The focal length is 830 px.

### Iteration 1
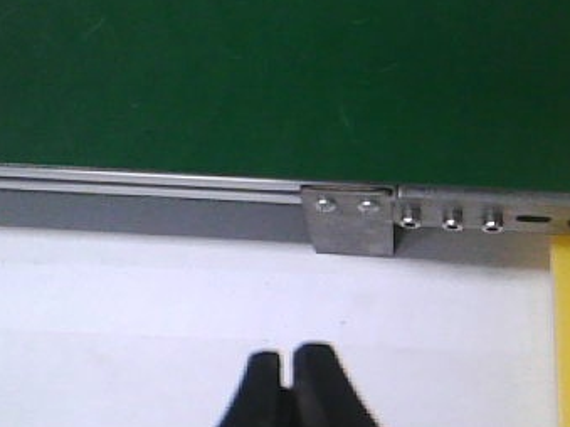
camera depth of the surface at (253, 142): 30.5 centimetres

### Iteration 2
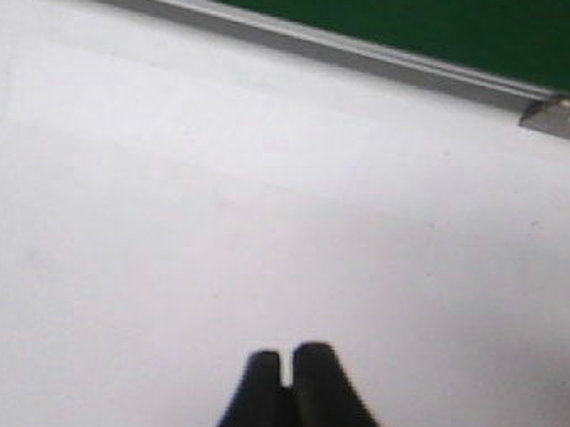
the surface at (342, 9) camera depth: 20.6 centimetres
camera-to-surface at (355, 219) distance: 27.8 centimetres
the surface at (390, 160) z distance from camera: 27.6 centimetres
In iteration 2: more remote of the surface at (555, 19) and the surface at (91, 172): The surface at (91, 172)
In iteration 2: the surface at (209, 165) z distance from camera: 28.3 centimetres
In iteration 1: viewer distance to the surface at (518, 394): 33.2 centimetres
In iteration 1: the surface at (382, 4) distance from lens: 32.1 centimetres
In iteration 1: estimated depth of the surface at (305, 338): 34.9 centimetres
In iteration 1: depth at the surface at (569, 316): 31.1 centimetres
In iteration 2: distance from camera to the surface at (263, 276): 28.2 centimetres
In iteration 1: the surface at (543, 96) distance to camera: 29.9 centimetres
